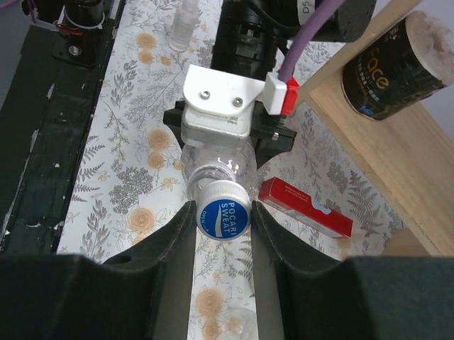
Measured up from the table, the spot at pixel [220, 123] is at 13 in.
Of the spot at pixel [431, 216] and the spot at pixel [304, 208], the spot at pixel [431, 216] is higher.
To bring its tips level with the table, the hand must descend 13 in.
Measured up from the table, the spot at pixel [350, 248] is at 0 in.
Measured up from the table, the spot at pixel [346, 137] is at 8 in.
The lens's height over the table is 19 in.
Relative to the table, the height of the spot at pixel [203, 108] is 13 in.
